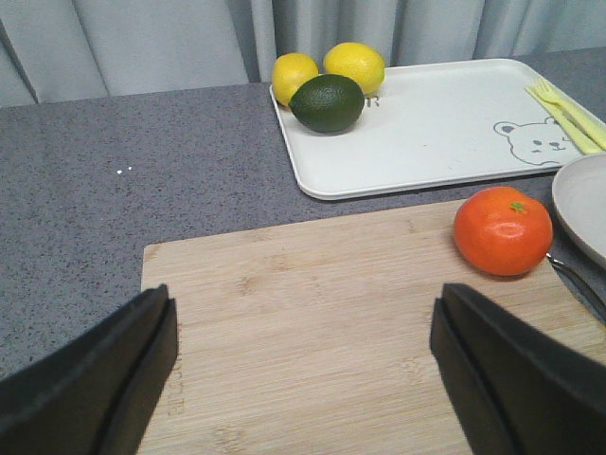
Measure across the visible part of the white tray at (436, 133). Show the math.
Physical span ≈ 34.0 cm
Edge pixels: (285, 144), (548, 109)
Span in pixels = √((548 − 285)² + (144 − 109)²) = 265 px
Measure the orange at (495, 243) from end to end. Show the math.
Physical span ≈ 6.9 cm
Edge pixels: (481, 271), (522, 193)
Span in pixels = √((522 − 481)² + (271 − 193)²) = 88 px
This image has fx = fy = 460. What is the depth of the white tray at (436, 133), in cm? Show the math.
Depth = focal length × physical span / span in pixels = 460 × 34.0 / 265 = 59.0 cm
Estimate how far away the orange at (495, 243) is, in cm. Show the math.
Depth = focal length × physical span / span in pixels = 460 × 6.9 / 88 = 36.1 cm
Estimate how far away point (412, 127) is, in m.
0.565
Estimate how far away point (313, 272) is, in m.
0.375
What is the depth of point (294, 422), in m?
0.284
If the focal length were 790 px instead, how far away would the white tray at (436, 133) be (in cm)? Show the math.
Depth = focal length × physical span / span in pixels = 790 × 34.0 / 265 = 101.4 cm
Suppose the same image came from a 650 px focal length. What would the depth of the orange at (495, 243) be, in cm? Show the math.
Depth = focal length × physical span / span in pixels = 650 × 6.9 / 88 = 51.0 cm
